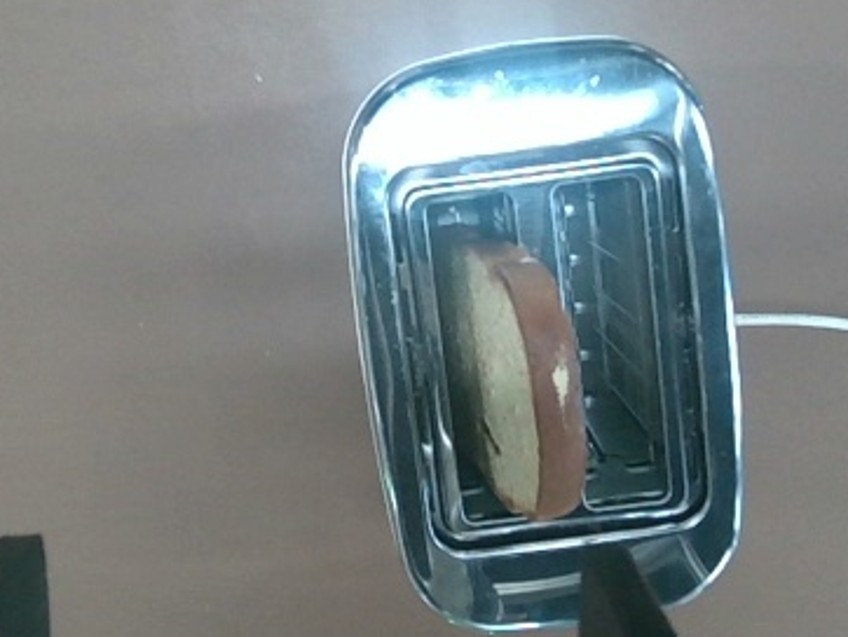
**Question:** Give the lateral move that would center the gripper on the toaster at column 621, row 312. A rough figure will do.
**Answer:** 0.13 metres to the right

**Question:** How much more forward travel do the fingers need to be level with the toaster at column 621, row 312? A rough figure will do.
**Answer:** 0.27 metres

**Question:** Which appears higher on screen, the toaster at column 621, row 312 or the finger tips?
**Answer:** the toaster at column 621, row 312

